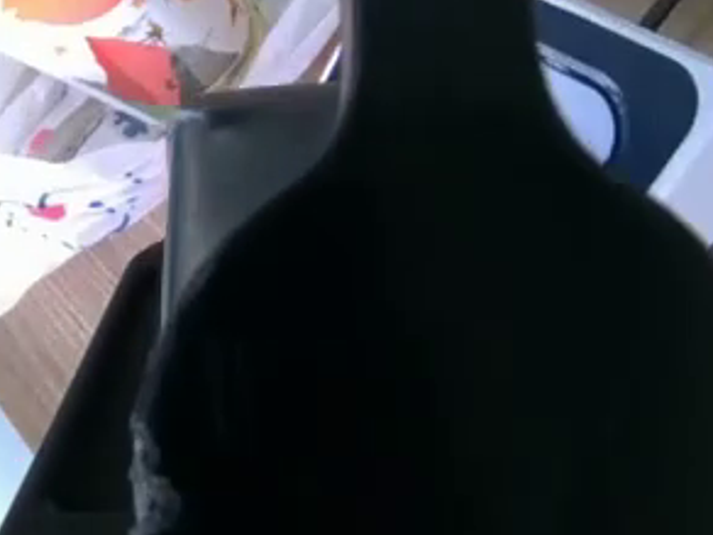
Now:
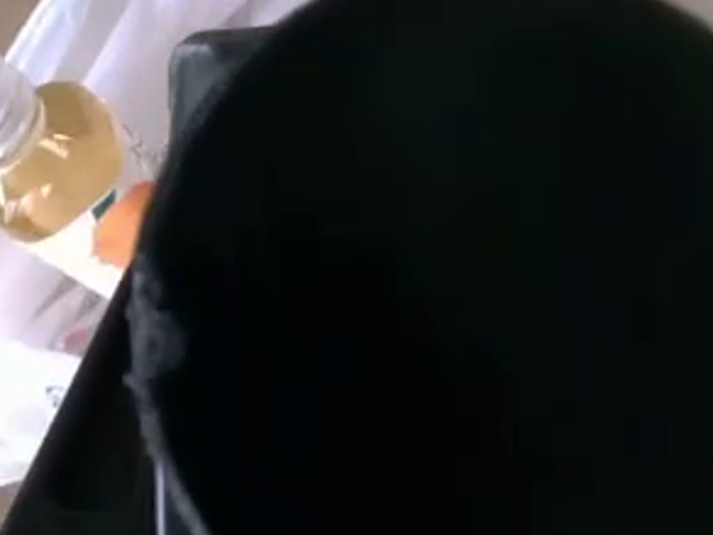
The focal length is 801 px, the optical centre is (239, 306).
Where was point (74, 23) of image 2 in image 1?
out of view
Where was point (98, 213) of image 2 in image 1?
out of view
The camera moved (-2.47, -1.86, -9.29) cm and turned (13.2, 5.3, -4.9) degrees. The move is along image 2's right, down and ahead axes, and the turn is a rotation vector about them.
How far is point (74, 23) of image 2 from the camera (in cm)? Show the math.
In image 1: out of view, so can't triangulate
Depth by eye ≈ 44.3 cm
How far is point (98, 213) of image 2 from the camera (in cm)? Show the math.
In image 1: out of view, so can't triangulate
Depth by eye ≈ 33.2 cm
